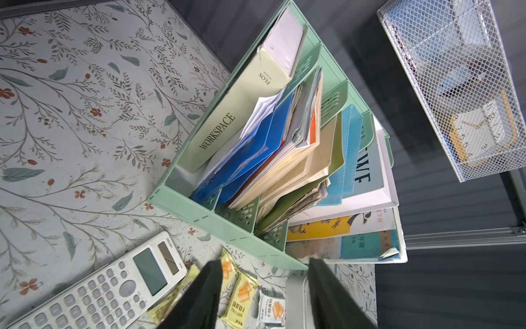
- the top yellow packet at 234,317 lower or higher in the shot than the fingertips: Lower.
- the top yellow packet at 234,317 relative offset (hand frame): Left 49 mm, down 283 mm, forward 113 mm.
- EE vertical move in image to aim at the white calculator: Down.
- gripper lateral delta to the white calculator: Left 191 mm.
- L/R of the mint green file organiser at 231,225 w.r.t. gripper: Left.
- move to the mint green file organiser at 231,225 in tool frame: Left 51 mm, down 130 mm, forward 162 mm.
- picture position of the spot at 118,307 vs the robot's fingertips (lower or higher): Lower.
